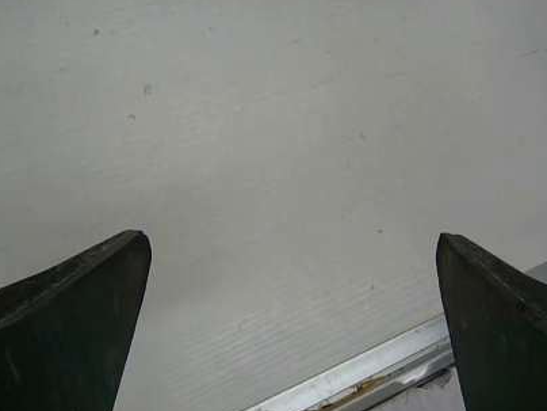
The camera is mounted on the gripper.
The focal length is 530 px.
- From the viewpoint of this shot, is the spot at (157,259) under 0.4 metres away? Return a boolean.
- True
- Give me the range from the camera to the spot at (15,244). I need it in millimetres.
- About 302 millimetres from the camera.
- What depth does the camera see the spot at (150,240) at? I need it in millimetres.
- 320 millimetres.
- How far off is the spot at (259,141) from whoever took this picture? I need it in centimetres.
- Its depth is about 34.2 centimetres.
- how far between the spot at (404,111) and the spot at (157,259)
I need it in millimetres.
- 195 millimetres
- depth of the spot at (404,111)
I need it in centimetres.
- Around 37.0 centimetres.
